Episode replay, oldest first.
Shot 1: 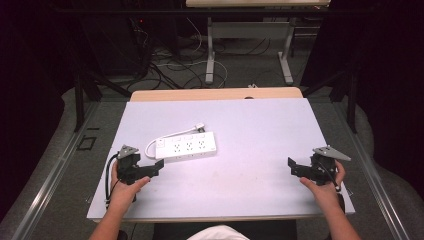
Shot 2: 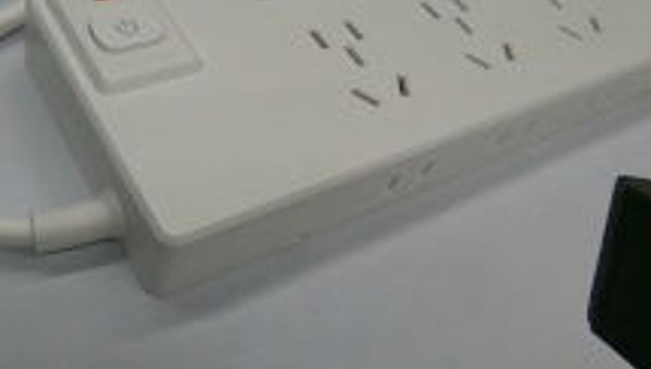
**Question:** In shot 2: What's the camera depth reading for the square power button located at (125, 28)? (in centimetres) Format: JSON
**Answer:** {"value_cm": 16.5}

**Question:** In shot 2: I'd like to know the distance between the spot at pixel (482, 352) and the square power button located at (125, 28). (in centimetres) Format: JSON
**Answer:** {"value_cm": 12.4}

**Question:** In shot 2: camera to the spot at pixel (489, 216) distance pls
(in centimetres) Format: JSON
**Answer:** {"value_cm": 20.3}

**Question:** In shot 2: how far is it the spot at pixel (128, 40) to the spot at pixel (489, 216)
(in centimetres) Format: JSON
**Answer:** {"value_cm": 11.5}

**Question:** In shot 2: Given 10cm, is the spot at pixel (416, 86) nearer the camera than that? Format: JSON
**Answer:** {"value": false}

